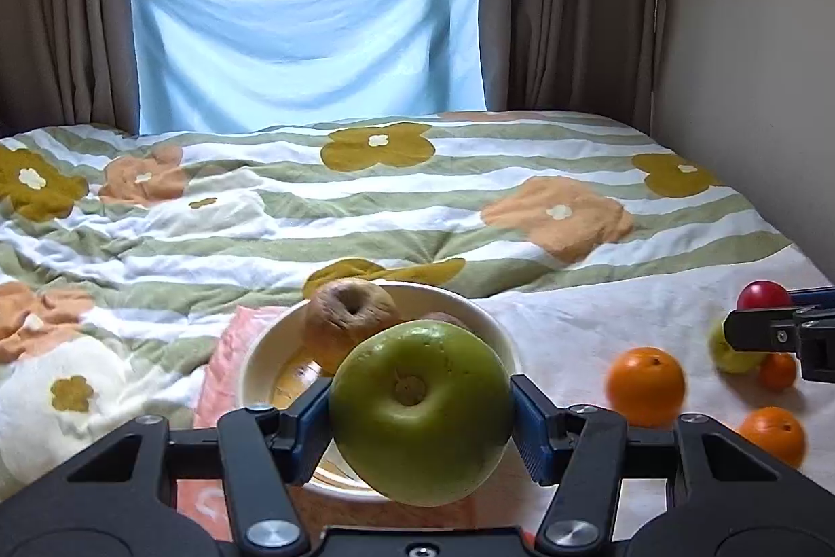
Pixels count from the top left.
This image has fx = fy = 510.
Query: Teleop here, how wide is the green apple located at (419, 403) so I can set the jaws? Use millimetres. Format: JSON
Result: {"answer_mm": 47}
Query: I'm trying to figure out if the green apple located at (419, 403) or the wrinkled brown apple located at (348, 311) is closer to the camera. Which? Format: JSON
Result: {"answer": "green apple"}
